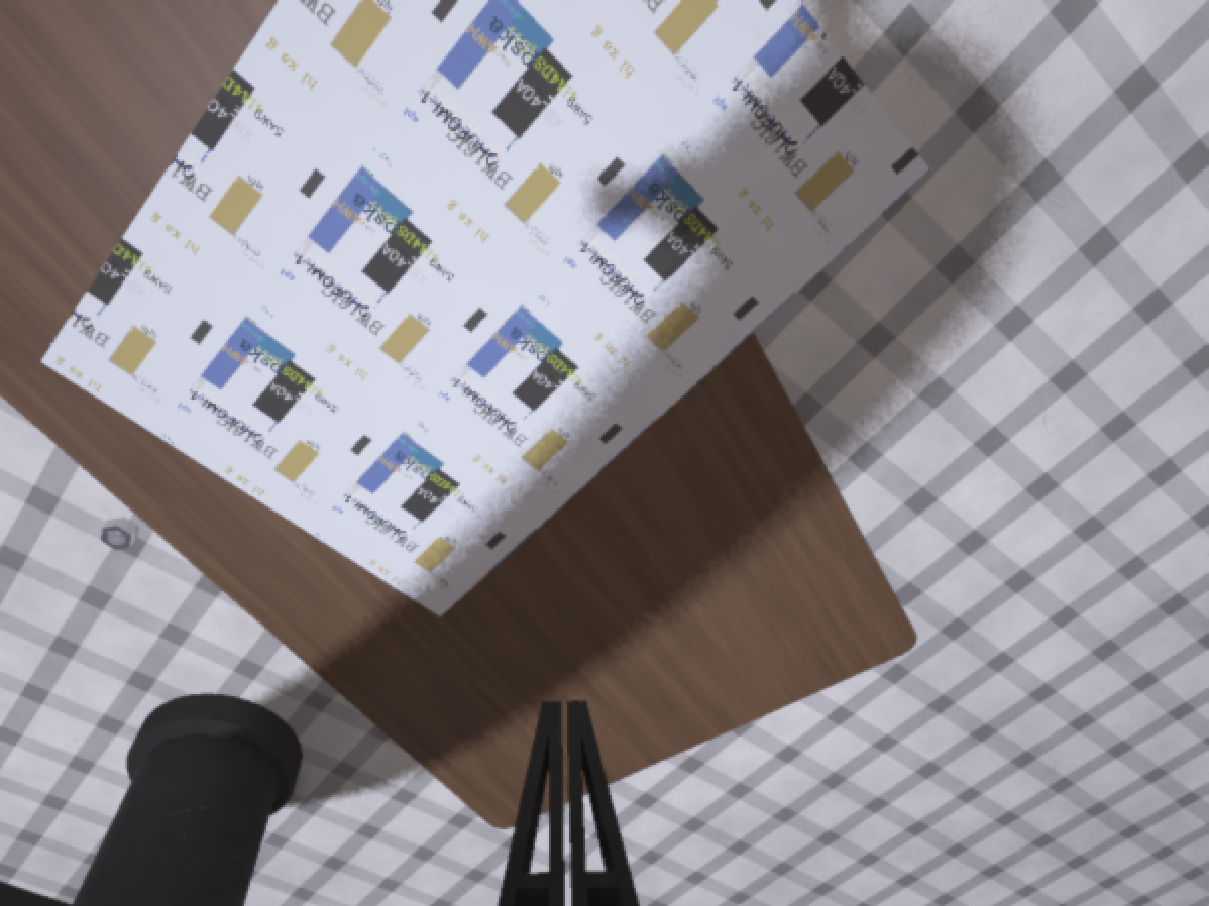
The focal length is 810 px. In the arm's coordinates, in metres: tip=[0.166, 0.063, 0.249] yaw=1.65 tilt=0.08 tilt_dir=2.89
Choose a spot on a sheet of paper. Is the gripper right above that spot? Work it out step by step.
Sheet of paper: at (475, 255)
Going straight down, the gripper lands at: (539, 263)
Error right in the picture ≈ -0.025 m
Error up in the picture ≈ 0.004 m
Picture right, in the arm's axes = (cos(yaw), sin(yaw)) = (cos(1.65), sin(1.65)) = (-0.079, 0.997)
Picture up, in the arm's axes = (-sin(yaw), cos(yaw)) = (-0.997, -0.079)
Move = error right × picture right + error up × picture up = -0.025 × (-0.079, 0.997) + 0.004 × (-0.997, -0.079) = (-0.002, -0.025) m
New position = tip + move = (0.166, 0.063) + (-0.002, -0.025) = (0.164, 0.038) m
Distance to move = √((-0.002)² + (-0.025)²) = 0.025 m
Lined up (within 0.02 m)? 0.025 ≥ 0.02, so no
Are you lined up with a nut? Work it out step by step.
Nut: at (118, 539)
Going straight down, the gripper lands at: (539, 263)
Error right in the picture ≈ -0.202 m
Error up in the picture ≈ -0.124 m
Picture right, in the arm's axes = (cos(yaw), sin(yaw)) = (cos(1.65), sin(1.65)) = (-0.079, 0.997)
Picture up, in the arm's axes = (-sin(yaw), cos(yaw)) = (-0.997, -0.079)
Move = error right × picture right + error up × picture up = -0.202 × (-0.079, 0.997) + (-0.124) × (-0.997, -0.079) = (0.140, -0.192) m
New position = tip + move = (0.166, 0.063) + (0.140, -0.192) = (0.306, -0.129) m
Distance to move = √(0.140² + (-0.192)²) = 0.238 m
Lined up (within 0.02 m)? 0.238 ≥ 0.02, so no
